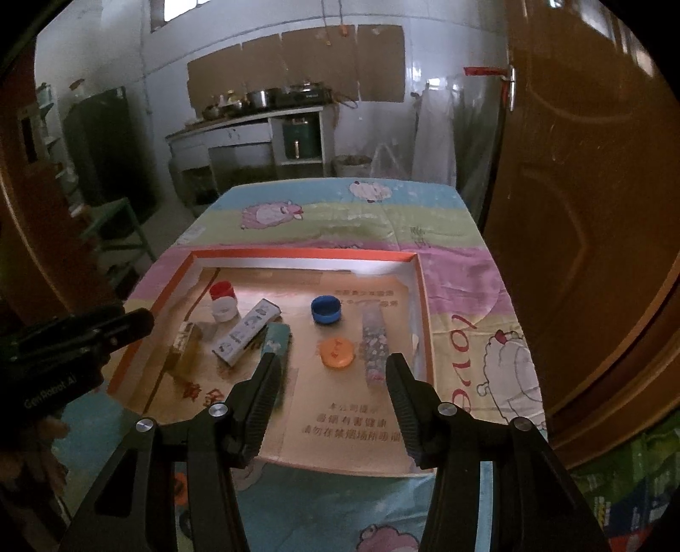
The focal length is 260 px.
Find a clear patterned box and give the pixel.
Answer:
(375, 344)

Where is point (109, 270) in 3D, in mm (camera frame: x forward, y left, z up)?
(1317, 1567, 142)

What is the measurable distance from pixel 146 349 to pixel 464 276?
392mm

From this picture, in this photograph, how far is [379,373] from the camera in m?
0.20

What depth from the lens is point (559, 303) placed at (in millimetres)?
435

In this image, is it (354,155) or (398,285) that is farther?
(354,155)

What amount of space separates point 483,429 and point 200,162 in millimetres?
2064

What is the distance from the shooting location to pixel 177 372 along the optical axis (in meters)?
0.23

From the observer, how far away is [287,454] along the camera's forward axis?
6.76 inches

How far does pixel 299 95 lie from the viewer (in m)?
1.21

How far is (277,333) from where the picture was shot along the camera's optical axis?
237mm

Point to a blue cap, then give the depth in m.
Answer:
[326,309], 0.257 m

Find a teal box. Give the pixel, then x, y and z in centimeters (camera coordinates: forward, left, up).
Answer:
[276, 340], at (23.2, 5.3, -4.5)

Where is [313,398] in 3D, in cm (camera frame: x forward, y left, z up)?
(20.5, 1.8, -8.9)

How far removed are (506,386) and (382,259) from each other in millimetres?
191

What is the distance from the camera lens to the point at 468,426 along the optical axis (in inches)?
2.56

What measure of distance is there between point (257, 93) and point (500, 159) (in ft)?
4.79

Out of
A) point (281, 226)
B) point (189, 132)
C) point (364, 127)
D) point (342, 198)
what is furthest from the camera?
point (364, 127)

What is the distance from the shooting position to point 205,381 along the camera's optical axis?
8.59 inches

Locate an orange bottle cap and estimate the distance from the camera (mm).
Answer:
(337,353), 220 mm

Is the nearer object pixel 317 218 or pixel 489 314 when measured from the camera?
pixel 489 314
